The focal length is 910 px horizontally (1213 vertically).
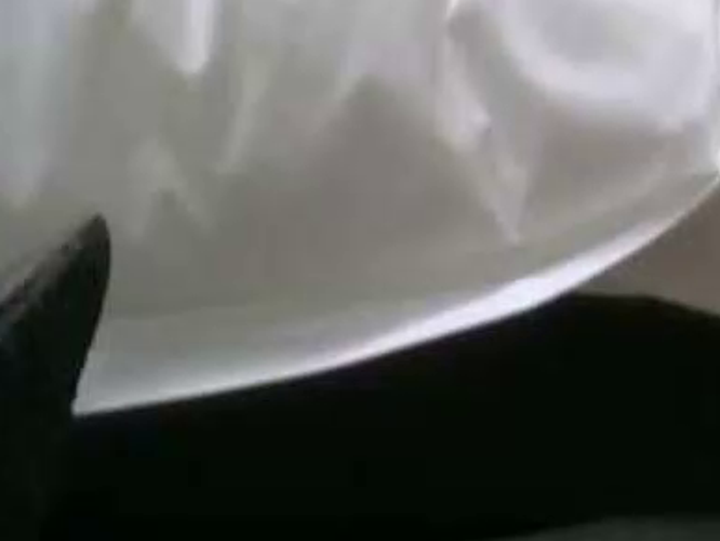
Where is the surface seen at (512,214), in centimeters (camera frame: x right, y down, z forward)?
(7.0, -2.0, 40.8)

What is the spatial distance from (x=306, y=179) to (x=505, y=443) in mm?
222

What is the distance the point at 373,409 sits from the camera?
21.20 inches

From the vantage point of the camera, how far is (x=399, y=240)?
419 mm

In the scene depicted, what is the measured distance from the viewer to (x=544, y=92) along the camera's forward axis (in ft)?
1.286

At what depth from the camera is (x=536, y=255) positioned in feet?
1.353

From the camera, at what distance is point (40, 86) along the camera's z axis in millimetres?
398

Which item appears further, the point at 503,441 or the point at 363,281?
the point at 503,441

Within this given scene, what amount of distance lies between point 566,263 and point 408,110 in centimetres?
8.9

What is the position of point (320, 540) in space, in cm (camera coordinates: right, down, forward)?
(-2.3, 12.6, 57.8)

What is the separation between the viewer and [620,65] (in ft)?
1.272

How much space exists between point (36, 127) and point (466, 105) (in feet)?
0.610

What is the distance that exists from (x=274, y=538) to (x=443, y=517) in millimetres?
106

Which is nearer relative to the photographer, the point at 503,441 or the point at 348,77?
the point at 348,77

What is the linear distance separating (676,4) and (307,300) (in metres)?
0.195

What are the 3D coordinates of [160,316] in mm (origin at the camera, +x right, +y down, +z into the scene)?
(-93, 16, 439)

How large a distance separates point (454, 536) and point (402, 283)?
20.9cm

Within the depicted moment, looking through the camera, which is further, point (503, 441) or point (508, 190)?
point (503, 441)

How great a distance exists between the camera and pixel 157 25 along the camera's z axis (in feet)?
1.278

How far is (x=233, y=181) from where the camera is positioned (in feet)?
1.341

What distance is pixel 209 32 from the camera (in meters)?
0.389
